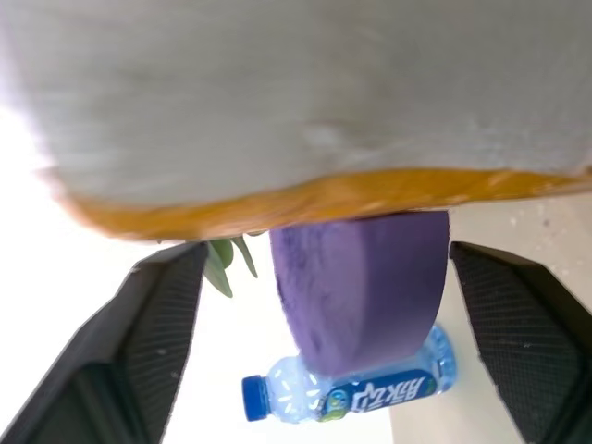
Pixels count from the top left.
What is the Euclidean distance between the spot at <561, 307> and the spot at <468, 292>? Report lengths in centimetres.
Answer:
About 2.3 centimetres.
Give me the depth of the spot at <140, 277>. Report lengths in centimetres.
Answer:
About 7.2 centimetres.
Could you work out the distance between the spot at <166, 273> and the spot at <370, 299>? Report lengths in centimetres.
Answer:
About 4.7 centimetres.
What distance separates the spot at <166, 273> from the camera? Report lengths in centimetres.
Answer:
About 7.3 centimetres.
